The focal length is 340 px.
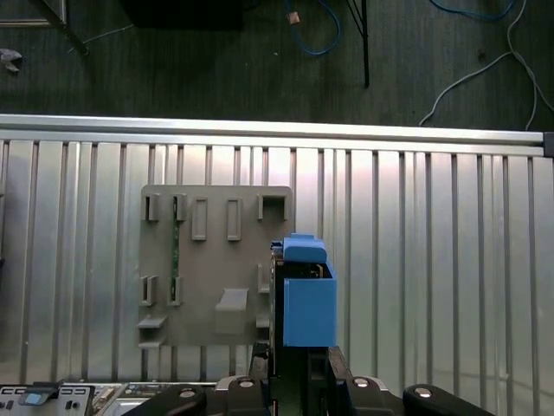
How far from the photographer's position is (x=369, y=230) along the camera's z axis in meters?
0.489

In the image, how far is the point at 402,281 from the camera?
48.7 centimetres

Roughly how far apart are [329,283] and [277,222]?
1.149 ft

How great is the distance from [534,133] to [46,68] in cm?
155.6

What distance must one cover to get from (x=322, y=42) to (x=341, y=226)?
3.640ft

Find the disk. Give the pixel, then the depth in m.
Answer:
(310,302), 0.122 m

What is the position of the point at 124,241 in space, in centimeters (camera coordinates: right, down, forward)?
(-20.9, 4.0, 46.6)

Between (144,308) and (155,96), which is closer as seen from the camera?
(144,308)

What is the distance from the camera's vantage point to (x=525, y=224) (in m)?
0.503

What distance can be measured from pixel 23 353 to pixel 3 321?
51 mm

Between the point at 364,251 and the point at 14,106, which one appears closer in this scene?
the point at 364,251

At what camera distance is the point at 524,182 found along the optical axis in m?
0.505

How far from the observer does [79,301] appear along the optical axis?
459mm

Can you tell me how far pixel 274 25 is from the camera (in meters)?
1.344

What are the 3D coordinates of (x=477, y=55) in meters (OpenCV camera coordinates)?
(0.818, -0.639, 1.384)

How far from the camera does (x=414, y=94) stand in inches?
53.49

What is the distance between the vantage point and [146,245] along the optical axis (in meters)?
0.459

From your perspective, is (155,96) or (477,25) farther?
(477,25)
